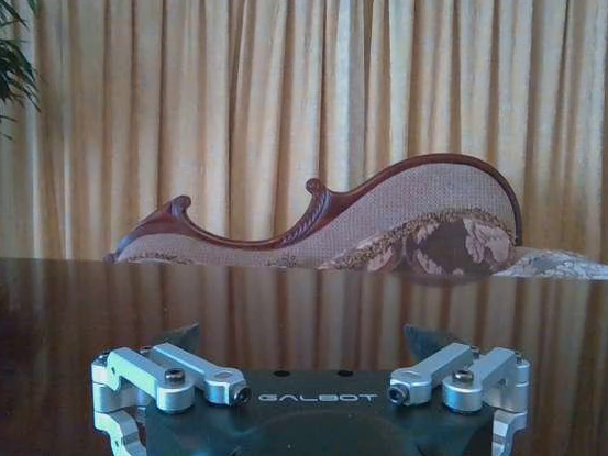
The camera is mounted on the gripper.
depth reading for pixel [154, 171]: 2.34 m
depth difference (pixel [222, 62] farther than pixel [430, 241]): 0.79 m
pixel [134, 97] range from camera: 2.32 m
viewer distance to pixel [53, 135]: 2.36 m
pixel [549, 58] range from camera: 2.21 m
